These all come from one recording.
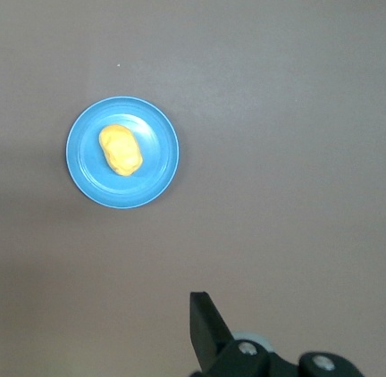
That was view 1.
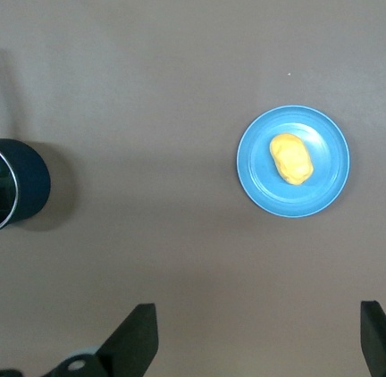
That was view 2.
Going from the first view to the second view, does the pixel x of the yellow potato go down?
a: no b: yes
a
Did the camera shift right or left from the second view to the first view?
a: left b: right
b
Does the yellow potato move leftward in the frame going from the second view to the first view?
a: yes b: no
a
